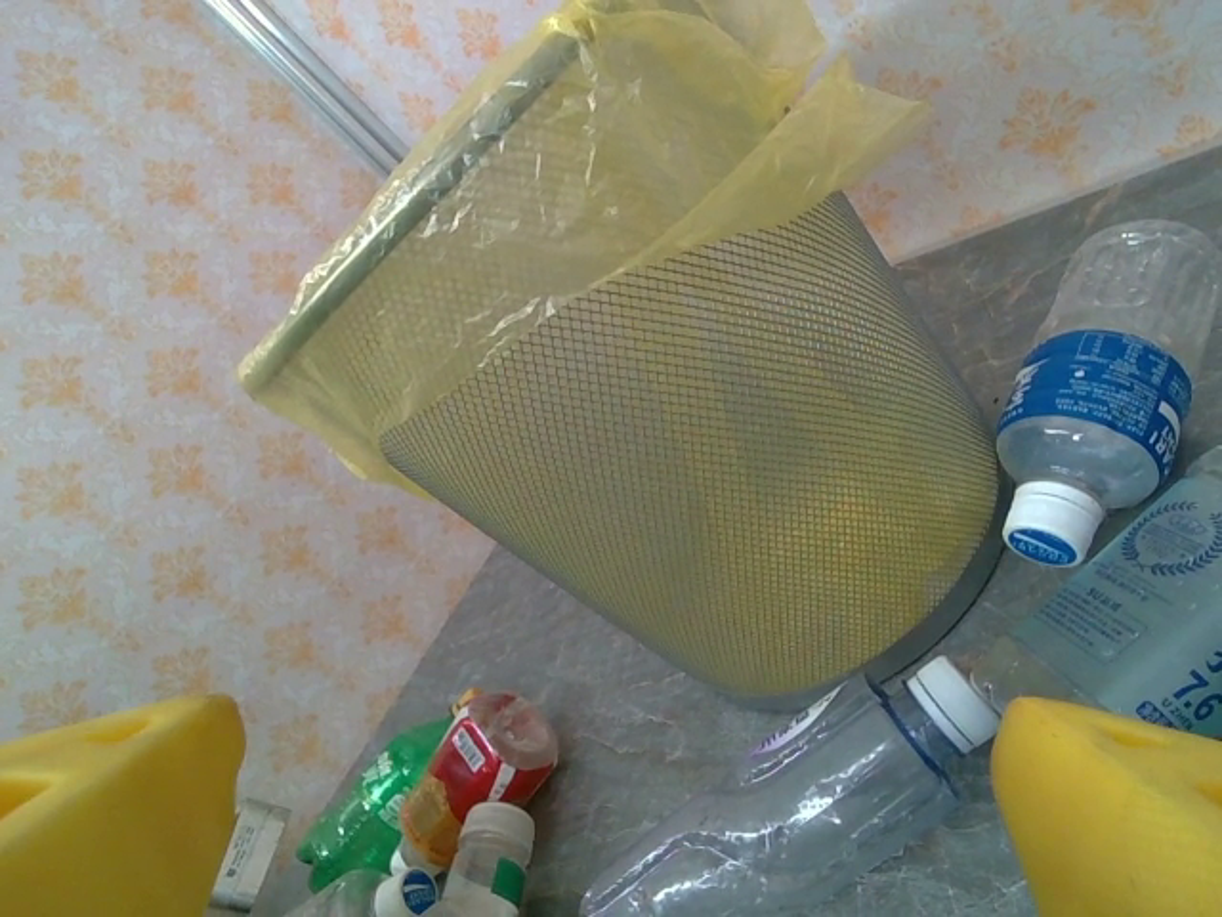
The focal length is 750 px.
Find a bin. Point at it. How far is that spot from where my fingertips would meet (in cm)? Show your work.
Where the fingertips would meet: at (621, 733), depth ≈ 9.3 cm
Bin: at (669, 442), depth ≈ 26.4 cm
Forward = object depth - fingertip depth = 26.4 - 9.3 = 17.1 cm
Right of the fingertips ≈ 1.7 cm
Down from the fingertips ≈ -3.9 cm
Distance = √(forward² + right² + down²) = √(17.1² + 1.7² + (-3.9)²) = 17.6 cm
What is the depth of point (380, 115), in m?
0.814
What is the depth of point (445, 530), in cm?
83.7
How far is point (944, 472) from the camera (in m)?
0.314
